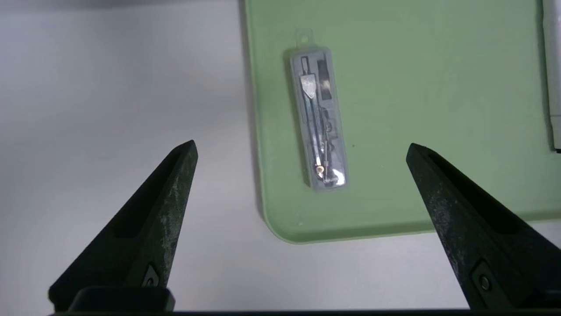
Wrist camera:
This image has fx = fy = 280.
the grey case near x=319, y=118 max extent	124 millimetres.
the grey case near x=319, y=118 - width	36 millimetres.
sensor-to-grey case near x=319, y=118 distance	248 millimetres.
